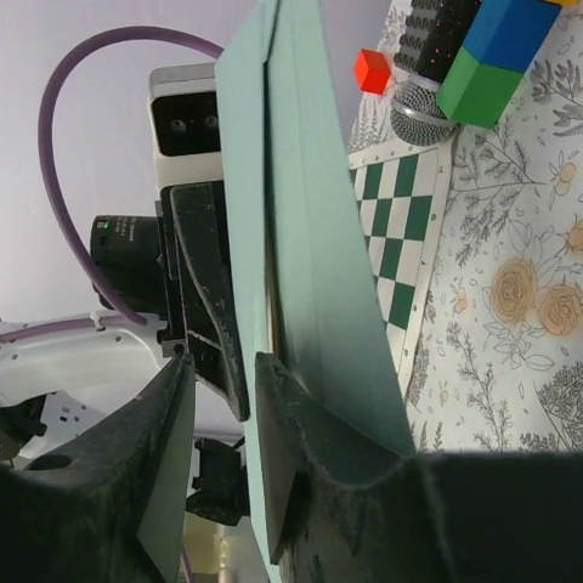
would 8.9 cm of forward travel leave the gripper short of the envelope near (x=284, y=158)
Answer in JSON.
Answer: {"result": false}
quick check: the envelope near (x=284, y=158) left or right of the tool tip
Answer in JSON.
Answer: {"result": "right"}
